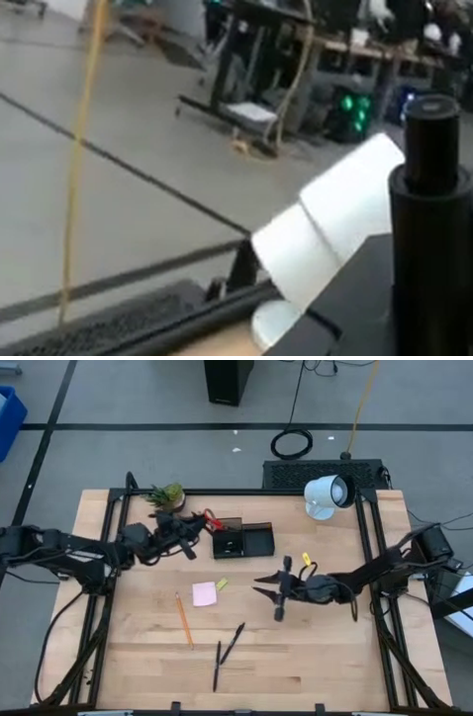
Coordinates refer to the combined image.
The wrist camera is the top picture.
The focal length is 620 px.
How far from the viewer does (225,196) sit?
3298 mm

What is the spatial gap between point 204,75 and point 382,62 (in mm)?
1559

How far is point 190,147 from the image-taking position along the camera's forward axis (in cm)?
390.7

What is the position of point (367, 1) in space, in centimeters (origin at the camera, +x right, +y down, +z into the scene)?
(103.4, -140.7, 474.3)

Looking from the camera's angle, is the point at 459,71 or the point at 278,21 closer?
the point at 278,21

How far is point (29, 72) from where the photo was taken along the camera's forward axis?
14.838 ft

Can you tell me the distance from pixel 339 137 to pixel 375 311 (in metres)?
4.994

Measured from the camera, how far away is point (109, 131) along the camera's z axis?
3.811m

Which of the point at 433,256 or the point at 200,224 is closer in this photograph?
the point at 433,256

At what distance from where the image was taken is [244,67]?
4.570 m

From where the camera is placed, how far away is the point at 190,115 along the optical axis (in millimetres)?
4621

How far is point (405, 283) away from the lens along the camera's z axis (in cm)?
8.3

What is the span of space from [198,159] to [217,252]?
1.153m

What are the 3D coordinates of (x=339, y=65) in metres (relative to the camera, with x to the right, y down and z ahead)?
(0.812, -0.888, 4.798)

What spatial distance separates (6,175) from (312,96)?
2.447m

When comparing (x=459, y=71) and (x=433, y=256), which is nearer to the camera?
(x=433, y=256)

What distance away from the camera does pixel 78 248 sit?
2.462 meters
